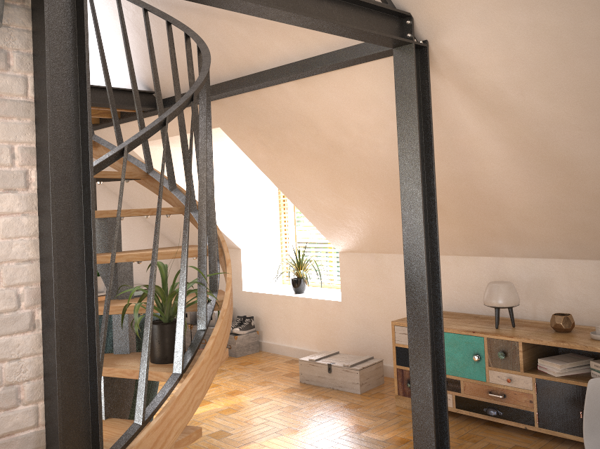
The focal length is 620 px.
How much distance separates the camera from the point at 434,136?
388cm

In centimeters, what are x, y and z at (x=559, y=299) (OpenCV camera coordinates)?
(182, 52, 444)

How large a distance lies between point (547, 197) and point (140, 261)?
250 cm

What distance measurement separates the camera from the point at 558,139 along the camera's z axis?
3442 millimetres

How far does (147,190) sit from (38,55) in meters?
4.90

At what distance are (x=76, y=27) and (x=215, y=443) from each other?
3062mm

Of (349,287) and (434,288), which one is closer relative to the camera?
(434,288)

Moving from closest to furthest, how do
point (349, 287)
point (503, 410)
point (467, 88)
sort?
point (467, 88) → point (503, 410) → point (349, 287)

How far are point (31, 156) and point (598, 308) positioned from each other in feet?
12.4

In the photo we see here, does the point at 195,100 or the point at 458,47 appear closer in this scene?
the point at 458,47

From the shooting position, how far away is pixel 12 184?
1.85 metres

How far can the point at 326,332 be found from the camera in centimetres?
607

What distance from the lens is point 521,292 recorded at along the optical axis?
4638mm

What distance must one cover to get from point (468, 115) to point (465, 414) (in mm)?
2086

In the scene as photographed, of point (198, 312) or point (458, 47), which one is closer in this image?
point (198, 312)

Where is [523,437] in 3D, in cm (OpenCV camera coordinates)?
(142, 135, 407)

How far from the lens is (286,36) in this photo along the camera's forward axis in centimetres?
368

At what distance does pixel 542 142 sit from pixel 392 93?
35.4 inches

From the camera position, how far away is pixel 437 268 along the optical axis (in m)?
3.28

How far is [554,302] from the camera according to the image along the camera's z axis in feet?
14.7

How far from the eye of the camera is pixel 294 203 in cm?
546

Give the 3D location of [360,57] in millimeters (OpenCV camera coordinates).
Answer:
(334, -928, 3415)

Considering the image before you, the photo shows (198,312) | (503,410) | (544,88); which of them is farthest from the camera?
(503,410)
